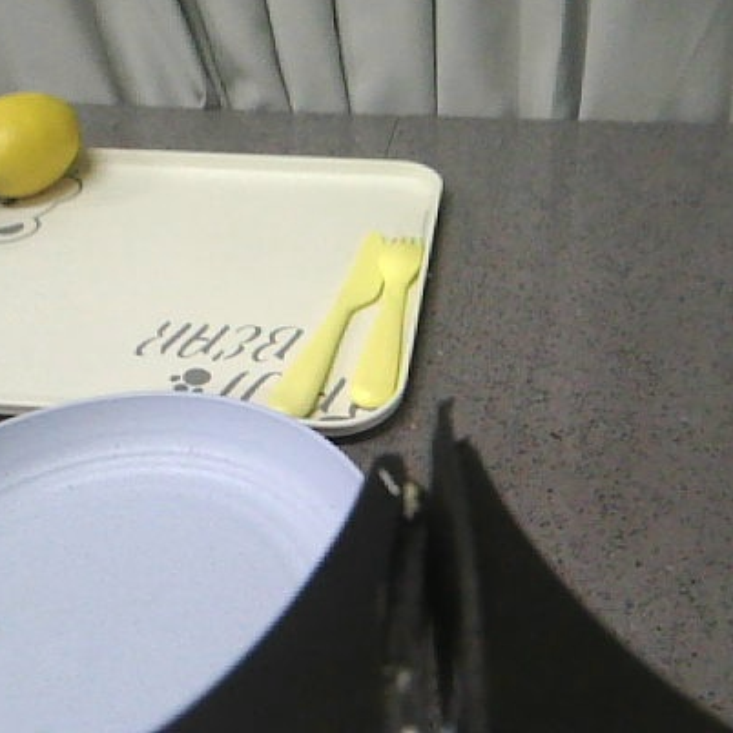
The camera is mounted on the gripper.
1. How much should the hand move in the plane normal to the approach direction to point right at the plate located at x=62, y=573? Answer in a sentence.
The gripper should go 14.1 cm left and 16.6 cm down.
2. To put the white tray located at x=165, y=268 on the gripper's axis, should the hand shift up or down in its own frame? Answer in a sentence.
Go down.
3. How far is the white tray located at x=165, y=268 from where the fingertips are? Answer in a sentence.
I'd put it at 44.5 cm.
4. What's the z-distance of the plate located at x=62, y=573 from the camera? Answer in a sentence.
It's about 35.8 cm away.
